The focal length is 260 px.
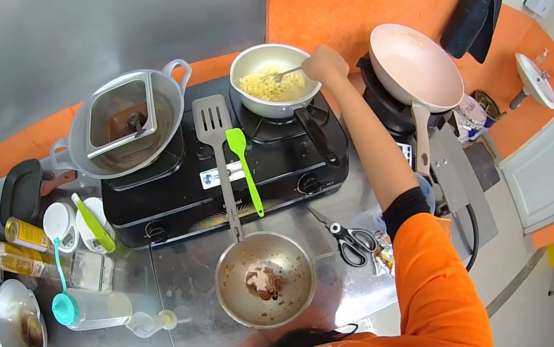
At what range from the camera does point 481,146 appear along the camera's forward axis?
1.764 meters

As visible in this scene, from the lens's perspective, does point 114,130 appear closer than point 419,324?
No

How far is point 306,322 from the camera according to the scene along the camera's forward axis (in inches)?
20.53

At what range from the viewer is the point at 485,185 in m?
1.607

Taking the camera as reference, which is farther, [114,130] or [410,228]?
[114,130]

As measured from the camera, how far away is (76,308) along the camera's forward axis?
0.299m

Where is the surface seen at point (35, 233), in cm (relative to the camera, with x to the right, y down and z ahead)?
(-64.3, 16.7, 46.2)

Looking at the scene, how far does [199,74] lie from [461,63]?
1556mm

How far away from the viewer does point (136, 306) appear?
0.489m

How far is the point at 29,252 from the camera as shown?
17.62 inches

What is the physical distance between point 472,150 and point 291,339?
215.0 cm

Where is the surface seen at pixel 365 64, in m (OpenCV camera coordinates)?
(0.239, -0.286, 0.624)

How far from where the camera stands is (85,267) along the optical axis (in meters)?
0.459

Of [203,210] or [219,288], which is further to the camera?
[203,210]

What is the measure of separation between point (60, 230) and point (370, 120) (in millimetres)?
765

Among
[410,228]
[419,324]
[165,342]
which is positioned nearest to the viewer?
[419,324]

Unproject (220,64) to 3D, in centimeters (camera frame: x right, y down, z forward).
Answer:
(-18.2, -36.1, 80.1)

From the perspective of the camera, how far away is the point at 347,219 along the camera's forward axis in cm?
62.9

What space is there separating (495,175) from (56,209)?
271.6 cm

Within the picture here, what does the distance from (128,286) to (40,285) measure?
297 mm

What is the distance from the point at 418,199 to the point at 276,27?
582mm

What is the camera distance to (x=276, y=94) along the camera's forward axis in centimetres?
57.4

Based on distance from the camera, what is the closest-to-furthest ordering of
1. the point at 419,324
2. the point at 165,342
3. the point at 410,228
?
the point at 419,324 → the point at 410,228 → the point at 165,342
